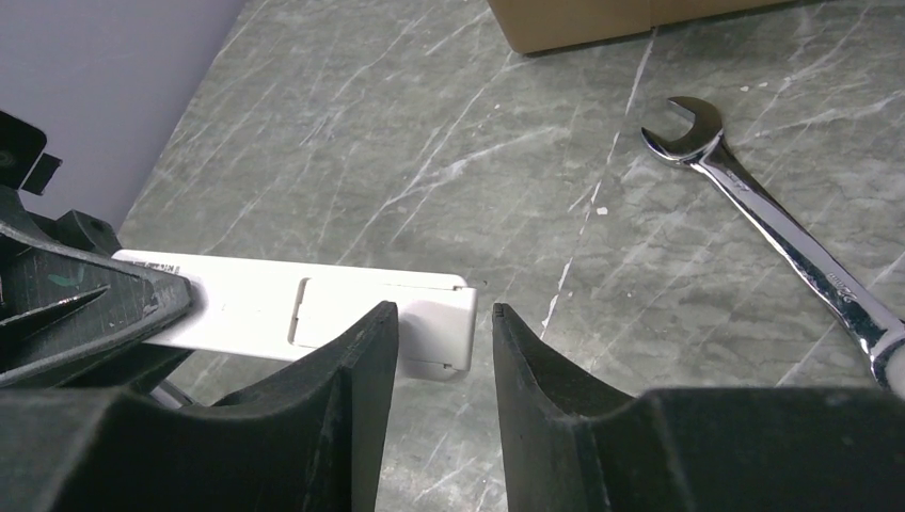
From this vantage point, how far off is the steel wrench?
Around 0.293m.
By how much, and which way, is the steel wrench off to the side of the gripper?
0.157m right, more or less.
